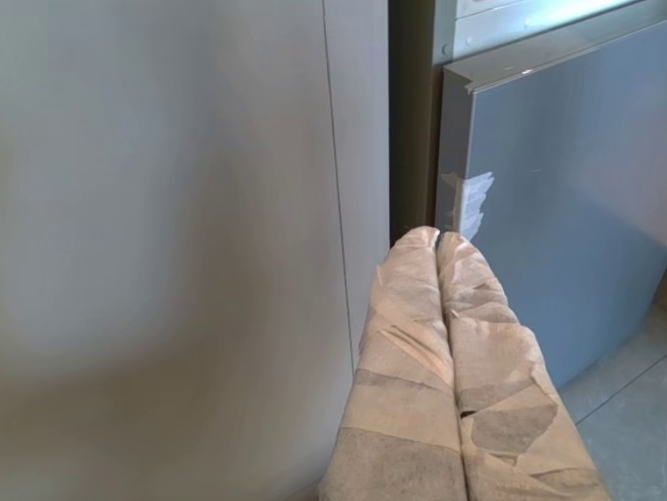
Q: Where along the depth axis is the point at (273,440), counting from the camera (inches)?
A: 32.8
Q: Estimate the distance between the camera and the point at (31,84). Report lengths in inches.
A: 16.2
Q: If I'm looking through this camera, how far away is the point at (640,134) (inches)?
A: 29.7
